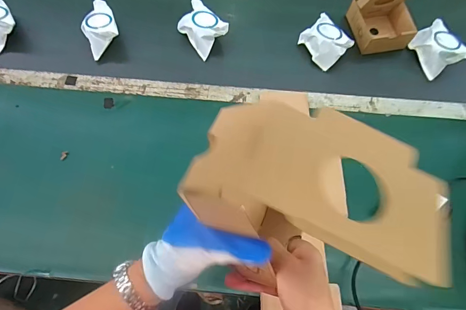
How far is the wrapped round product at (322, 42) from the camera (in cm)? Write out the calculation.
Opposite edges: (306, 28), (338, 60)
Actual span ≈ 9.4 cm
Span in the image = √((338 − 306)² + (60 − 28)²) = 45 px
Focal length ≈ 320 px
Depth = focal length × actual span / span in the image = 320 × 9.4 / 45 = 66.8 cm
